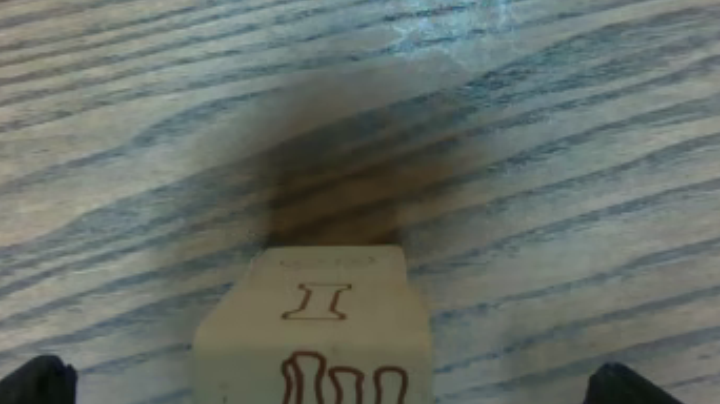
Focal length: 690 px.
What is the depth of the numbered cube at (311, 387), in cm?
8.8
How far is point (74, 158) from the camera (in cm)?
14.7
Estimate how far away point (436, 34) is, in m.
0.142
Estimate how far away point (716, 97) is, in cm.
13.9
